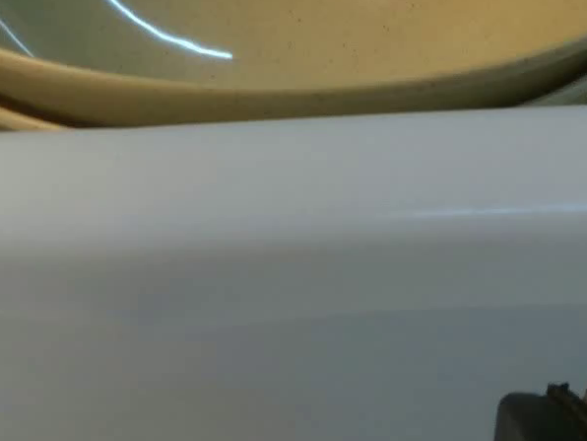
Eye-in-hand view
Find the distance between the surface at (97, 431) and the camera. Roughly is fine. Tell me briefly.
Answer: Looks like 183 millimetres.
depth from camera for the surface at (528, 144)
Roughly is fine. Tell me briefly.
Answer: I'd estimate 139 millimetres.
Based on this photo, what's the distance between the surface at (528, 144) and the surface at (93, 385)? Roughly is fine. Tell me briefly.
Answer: Looks like 92 millimetres.
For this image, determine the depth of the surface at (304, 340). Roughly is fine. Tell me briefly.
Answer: The camera is 165 millimetres from the surface at (304, 340).
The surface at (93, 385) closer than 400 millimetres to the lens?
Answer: Yes
